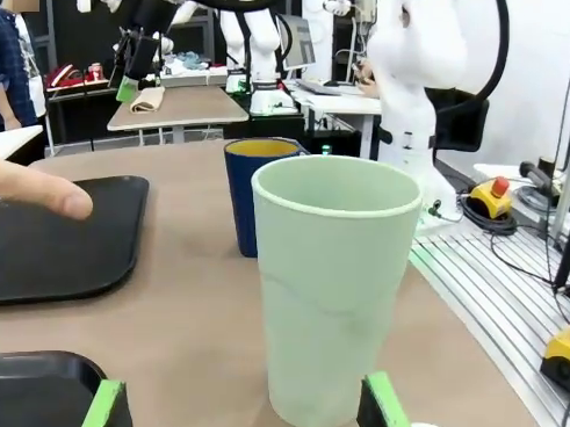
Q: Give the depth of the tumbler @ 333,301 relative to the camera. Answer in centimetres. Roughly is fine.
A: ~20 cm.
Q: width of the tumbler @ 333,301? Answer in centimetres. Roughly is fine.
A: ~7 cm.
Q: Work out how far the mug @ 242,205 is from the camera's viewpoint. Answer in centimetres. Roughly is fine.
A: ~43 cm.
